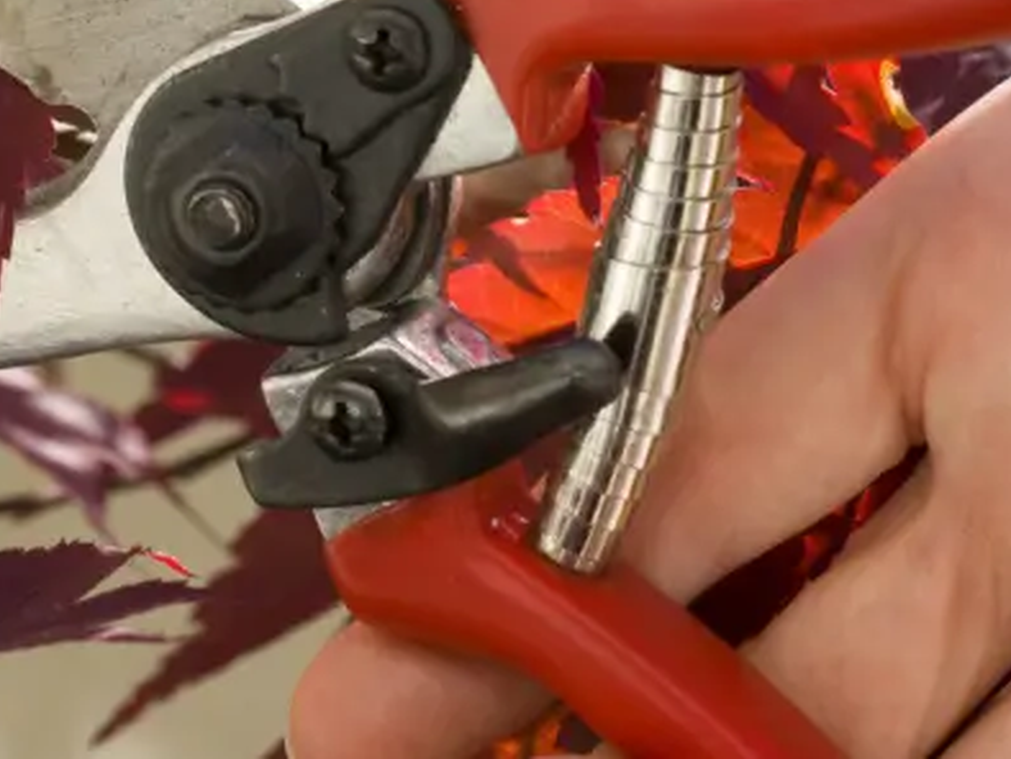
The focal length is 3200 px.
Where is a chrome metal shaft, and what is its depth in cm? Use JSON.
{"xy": [647, 306], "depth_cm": 28.2}
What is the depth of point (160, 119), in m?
0.29
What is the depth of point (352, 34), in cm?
27.8
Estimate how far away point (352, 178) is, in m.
0.28
